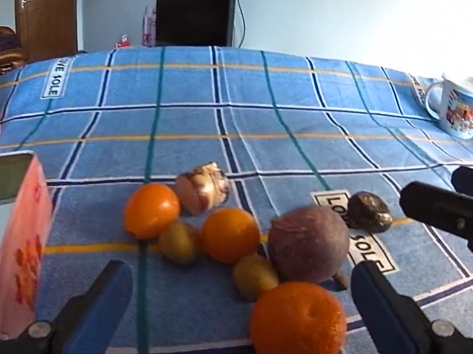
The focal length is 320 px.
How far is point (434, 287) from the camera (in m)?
0.18
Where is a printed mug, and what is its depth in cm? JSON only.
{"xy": [459, 109], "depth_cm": 42.4}
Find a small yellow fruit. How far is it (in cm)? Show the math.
Pixel: (253, 277)
Edges: (237, 288), (270, 263)
Size in the image = sqrt((270 - 237)^2 + (288 - 263)^2) = 41 px
True size: about 2.3 cm
Depth = focal length * true size / size in the image = 320 * 2.3 / 41 = 18.0 cm
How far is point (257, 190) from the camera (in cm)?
26.3
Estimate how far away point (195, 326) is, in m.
0.15
